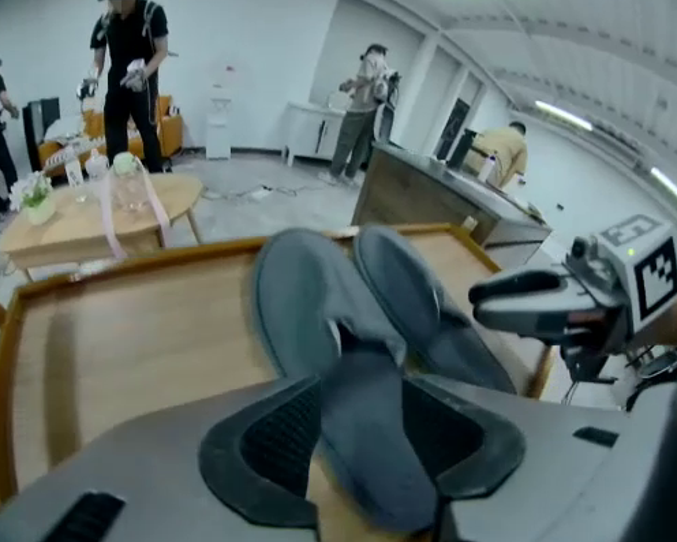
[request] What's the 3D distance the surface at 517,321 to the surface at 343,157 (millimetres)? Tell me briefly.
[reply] About 2383 mm apart.
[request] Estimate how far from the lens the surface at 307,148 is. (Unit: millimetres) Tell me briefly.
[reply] 2451 mm.
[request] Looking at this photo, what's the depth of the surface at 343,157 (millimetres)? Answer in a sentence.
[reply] I'd say 2124 mm.
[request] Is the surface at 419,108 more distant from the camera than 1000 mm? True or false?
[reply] true
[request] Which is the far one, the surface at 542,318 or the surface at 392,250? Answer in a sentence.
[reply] My answer is the surface at 392,250.
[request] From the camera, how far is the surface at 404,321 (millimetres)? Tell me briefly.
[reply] Depth: 185 mm.
